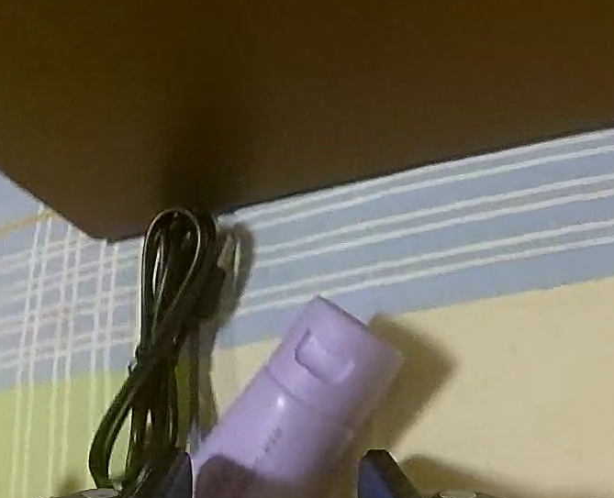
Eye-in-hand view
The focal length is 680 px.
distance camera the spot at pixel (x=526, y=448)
6.3 inches
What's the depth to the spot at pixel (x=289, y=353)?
6.5 inches
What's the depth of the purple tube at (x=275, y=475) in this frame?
6.3 inches
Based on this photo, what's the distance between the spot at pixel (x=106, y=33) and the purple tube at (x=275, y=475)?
4.5 inches
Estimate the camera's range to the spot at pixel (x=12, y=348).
9.7 inches
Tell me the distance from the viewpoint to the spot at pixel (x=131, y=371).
7.8 inches
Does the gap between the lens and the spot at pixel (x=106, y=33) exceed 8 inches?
No
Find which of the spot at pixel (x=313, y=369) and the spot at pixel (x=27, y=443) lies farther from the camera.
The spot at pixel (x=27, y=443)
